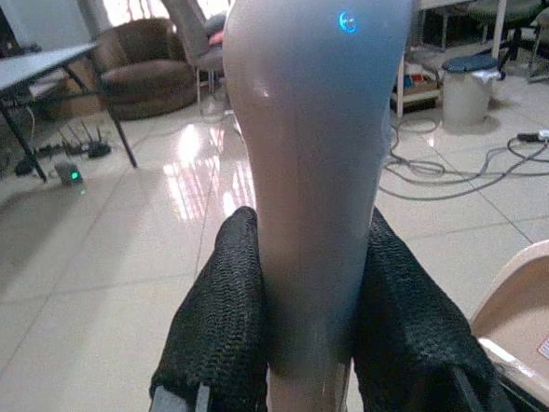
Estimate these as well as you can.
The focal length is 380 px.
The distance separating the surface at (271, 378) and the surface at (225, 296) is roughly 3.0 centimetres.
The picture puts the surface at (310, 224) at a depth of 5.9 centimetres.
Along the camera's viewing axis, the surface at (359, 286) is 6.9 centimetres out.
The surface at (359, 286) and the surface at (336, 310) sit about 0.6 centimetres from each other.
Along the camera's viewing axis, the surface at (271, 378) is 8.2 centimetres out.
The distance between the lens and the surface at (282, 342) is 7.4 centimetres.
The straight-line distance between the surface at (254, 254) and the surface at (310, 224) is 1.6 centimetres.
